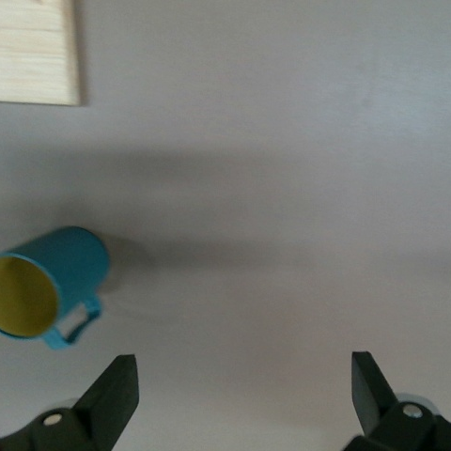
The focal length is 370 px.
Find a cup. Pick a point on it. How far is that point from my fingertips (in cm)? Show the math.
Where the fingertips would meet: pixel (245, 359), depth: about 16.4 cm
Cup: pixel (27, 287), depth: about 35.6 cm
Ahead = object depth - fingertip depth = 35.6 - 16.4 = 19.2 cm
Right of the fingertips: about -22.8 cm
Down from the fingertips: about 0.0 cm
Distance = sqrt(ahead^2 + right^2 + down^2) = sqrt(19.2^2 + (-22.8)^2 + 0.0^2) = 29.8 cm
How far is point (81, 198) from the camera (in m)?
0.385
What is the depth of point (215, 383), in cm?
43.7
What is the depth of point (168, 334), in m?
0.422
